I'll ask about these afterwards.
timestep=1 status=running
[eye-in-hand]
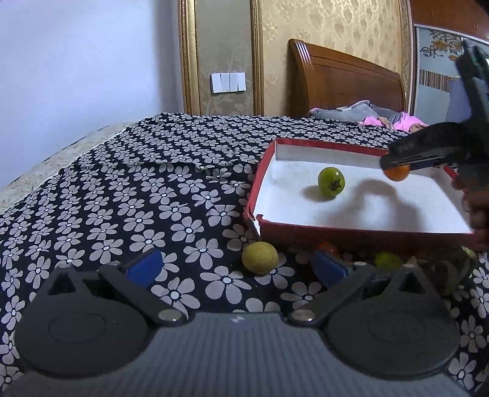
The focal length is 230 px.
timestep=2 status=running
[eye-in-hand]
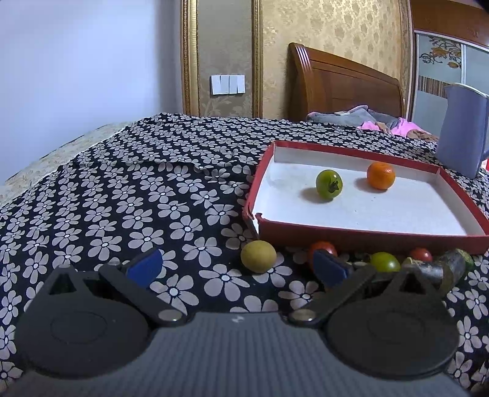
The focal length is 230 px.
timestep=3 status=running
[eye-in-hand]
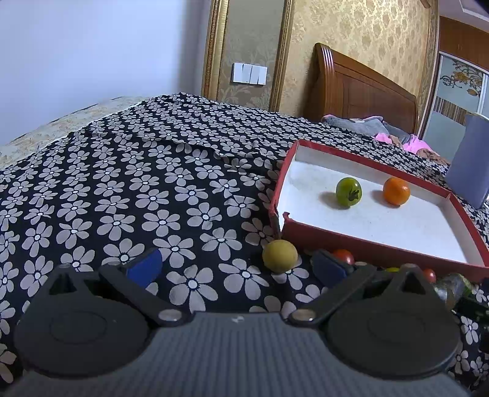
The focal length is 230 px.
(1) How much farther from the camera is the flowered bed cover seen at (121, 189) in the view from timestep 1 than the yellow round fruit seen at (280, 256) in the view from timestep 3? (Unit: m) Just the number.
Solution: 0.133
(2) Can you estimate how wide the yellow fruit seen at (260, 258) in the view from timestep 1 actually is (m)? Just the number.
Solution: 0.027
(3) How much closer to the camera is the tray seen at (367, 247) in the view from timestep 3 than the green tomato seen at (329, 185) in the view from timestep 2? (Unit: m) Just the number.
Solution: 0.080
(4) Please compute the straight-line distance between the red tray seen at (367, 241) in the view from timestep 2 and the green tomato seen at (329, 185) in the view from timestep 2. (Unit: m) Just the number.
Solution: 0.092
